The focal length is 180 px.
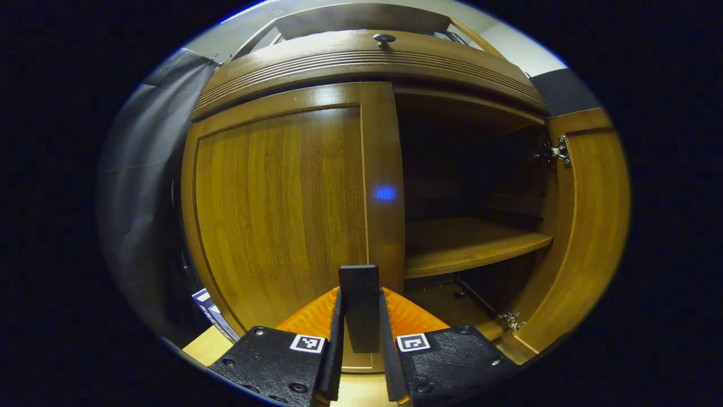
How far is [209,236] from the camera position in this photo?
0.17 metres

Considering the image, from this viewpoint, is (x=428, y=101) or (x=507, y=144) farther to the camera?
(x=507, y=144)

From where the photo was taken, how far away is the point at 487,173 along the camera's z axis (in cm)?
35.4

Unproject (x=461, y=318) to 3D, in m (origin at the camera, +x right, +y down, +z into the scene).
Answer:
(0.275, 0.348, 0.351)

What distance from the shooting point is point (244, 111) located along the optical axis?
0.476 feet

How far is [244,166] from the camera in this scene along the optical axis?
0.515 ft

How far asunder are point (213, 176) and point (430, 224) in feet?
1.31

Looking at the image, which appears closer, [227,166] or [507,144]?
[227,166]

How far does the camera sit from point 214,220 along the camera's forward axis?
163 millimetres

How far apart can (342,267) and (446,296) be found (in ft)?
1.77

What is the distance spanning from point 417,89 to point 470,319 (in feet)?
1.89

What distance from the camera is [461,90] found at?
14.8cm

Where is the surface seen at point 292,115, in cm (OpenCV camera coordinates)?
(-6.9, -10.3, 14.9)

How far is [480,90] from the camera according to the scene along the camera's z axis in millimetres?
141

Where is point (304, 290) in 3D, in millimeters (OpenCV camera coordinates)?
(-63, 103, 172)

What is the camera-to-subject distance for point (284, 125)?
0.15 m

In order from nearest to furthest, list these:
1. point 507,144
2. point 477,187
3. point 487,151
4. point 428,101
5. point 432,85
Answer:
point 432,85 → point 428,101 → point 507,144 → point 487,151 → point 477,187

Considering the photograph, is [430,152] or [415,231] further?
[430,152]

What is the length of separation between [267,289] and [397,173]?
0.20 meters

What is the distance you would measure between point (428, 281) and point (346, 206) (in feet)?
1.90

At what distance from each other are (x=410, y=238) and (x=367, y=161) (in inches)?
7.24

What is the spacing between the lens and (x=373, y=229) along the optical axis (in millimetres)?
160

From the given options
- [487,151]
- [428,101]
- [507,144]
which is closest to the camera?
[428,101]
